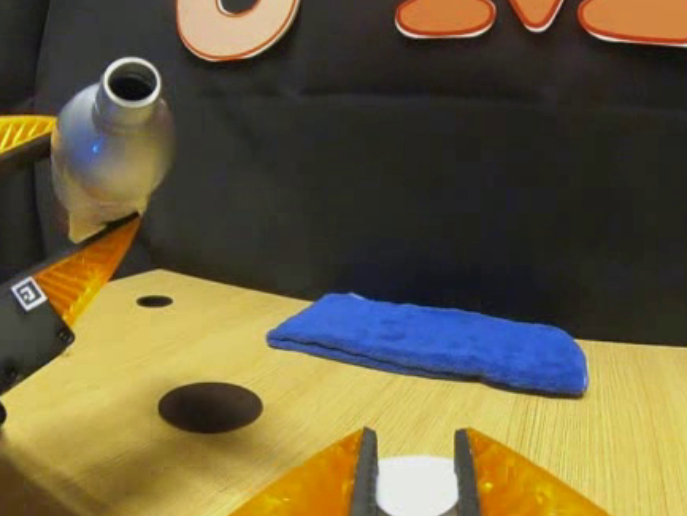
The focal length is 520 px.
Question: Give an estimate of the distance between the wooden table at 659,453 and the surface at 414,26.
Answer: Approx. 61.1 cm

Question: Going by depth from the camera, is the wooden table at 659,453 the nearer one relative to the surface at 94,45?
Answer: Yes

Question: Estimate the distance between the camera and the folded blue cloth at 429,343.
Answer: Approx. 59.0 cm

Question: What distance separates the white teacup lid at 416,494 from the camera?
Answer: Approx. 11.9 cm

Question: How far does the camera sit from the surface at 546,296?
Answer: Approx. 61.9 cm

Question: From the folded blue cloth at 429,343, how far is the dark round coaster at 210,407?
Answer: Approx. 26.5 cm

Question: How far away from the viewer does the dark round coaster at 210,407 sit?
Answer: Approx. 48.3 cm

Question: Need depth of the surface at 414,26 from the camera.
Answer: Approx. 58.2 cm

